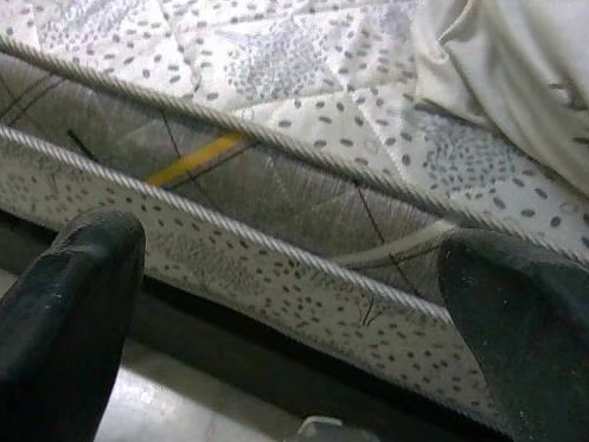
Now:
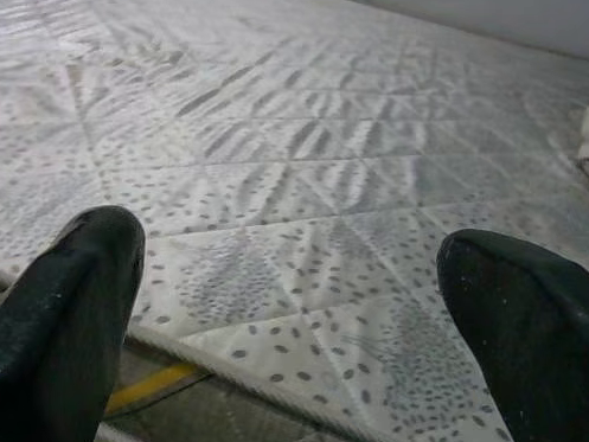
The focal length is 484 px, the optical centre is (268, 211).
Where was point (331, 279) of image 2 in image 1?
[380, 60]
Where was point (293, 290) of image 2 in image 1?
[339, 71]
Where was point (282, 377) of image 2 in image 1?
[326, 143]
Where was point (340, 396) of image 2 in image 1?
[381, 159]
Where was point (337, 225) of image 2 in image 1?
[390, 11]
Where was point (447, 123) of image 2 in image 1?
out of view
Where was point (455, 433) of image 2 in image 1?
[492, 191]
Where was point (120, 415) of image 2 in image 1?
[182, 183]
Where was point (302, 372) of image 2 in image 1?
[345, 139]
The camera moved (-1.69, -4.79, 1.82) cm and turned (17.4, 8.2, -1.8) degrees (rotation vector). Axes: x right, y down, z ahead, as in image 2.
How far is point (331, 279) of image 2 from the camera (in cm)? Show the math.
Same point in image 1: (380, 60)
Lens distortion: small
Corrected for the turn = (380, 60) rotated by (-17.4, -8.2, 1.8) degrees = (307, 216)
Shift in y = 216 − 279 = -63 px
Pixels from centre = 216 − 211 = 5 px
Depth = (focal length × move down − pixels from centre × move ahead) / shift = (484 × (-4.79) − 5 × 1.82) / (-63) = (-2318.36 − 9.1) / (-63) = -2327.46 / (-63) = 36.9 cm
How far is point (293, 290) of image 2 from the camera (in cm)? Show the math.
Same point in image 1: (339, 71)
Lens distortion: small
Corrected for the turn = (339, 71) rotated by (-17.4, -8.2, 1.8) degrees = (269, 224)
Shift in y = 224 − 290 = -66 px
Pixels from centre = 224 − 211 = 13 px
Depth = (focal length × move down − pixels from centre × move ahead) / shift = (484 × (-4.79) − 13 × 1.82) / (-66) = (-2318.36 − 23.66) / (-66) = -2342.02 / (-66) = 35.5 cm
